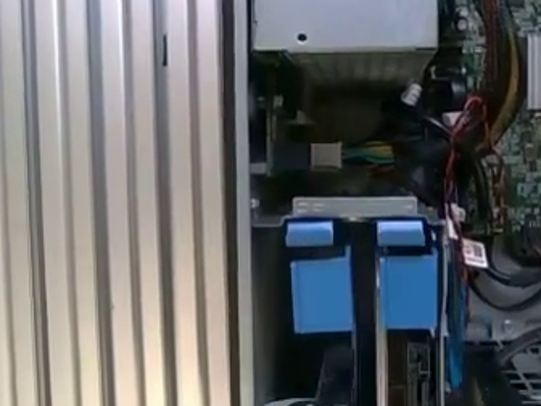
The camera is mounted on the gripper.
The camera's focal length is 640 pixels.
The z-distance from the camera to the point at <65, 345> is 0.409 meters.
A string stretched from the point at <540, 358> to the point at <216, 258> would measure 0.195 meters.
The segment joining the point at <260, 332> and the point at <237, 142> has a length of 0.068 meters.
The additional distance from the camera to the point at <189, 192>, beyond the point at <260, 332>, is 0.165 meters.
Between the point at <237, 142> and the point at <216, 258>, the lens is nearest to the point at <237, 142>.
The camera sees the point at <540, 358> at a depth of 0.325 meters.
